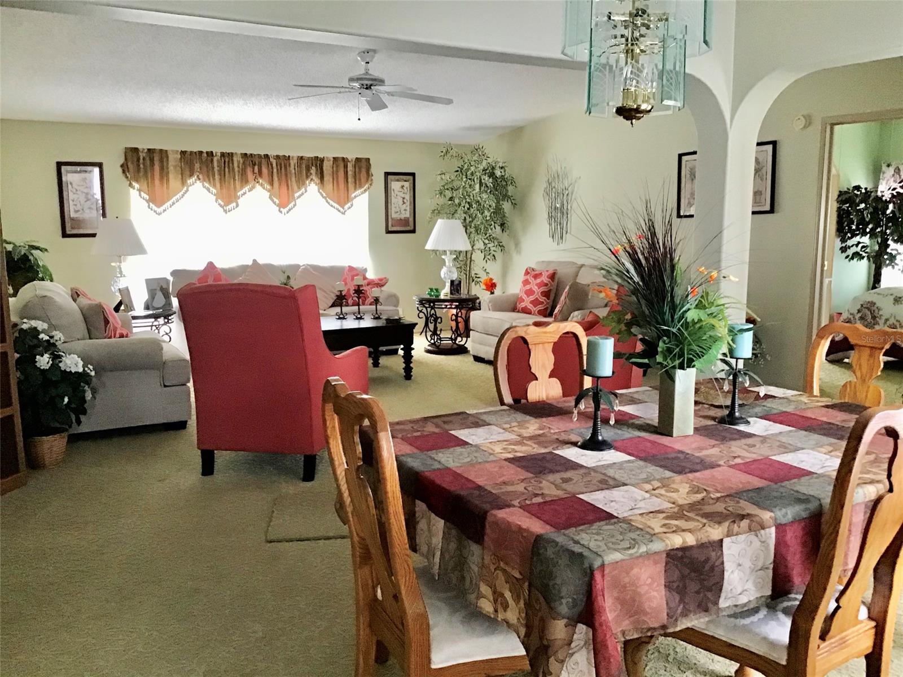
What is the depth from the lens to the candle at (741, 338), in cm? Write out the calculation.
Edges: (741, 323), (741, 359)
Actual span across the view ≈ 11.6 cm
Apparent span = 359 - 323 = 36 px
Focal length ≈ 810 px
Depth = focal length × actual span / apparent span = 810 × 11.6 / 36 = 261.0 cm
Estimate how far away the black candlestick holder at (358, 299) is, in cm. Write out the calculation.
Edges: (358, 284), (358, 319)
Actual span across the view ≈ 32.4 cm
Apparent span = 319 - 284 = 35 px
Depth = focal length × actual span / apparent span = 810 × 32.4 / 35 = 749.8 cm
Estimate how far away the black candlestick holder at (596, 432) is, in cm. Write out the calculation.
Edges: (600, 378), (584, 450)
Actual span across the view ≈ 21.2 cm
Apparent span = √((600 - 584)² + (450 - 378)²) = 74 px
Depth = focal length × actual span / apparent span = 810 × 21.2 / 74 = 232.1 cm
